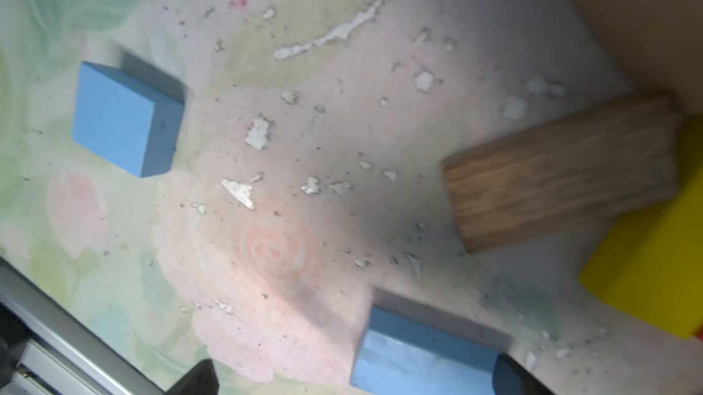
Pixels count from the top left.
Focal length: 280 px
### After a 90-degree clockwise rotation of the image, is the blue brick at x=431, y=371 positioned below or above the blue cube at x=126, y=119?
below

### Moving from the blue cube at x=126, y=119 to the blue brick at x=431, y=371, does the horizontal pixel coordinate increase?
yes

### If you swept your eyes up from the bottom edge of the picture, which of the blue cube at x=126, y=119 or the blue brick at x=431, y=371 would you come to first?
the blue brick

